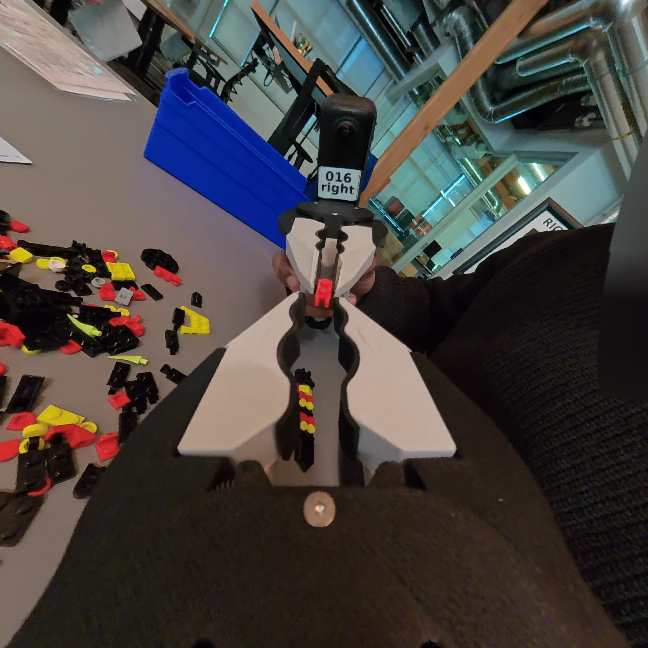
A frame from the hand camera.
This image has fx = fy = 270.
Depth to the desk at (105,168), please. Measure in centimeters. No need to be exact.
30 cm

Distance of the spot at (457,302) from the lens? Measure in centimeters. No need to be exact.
37 cm

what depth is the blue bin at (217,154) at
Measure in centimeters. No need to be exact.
38 cm

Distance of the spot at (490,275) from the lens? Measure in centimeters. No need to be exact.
34 cm

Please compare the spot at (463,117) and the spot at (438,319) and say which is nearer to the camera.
the spot at (438,319)

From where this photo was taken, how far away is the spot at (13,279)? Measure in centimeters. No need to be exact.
16 cm

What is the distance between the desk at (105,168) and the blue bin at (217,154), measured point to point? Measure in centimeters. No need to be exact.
14 cm

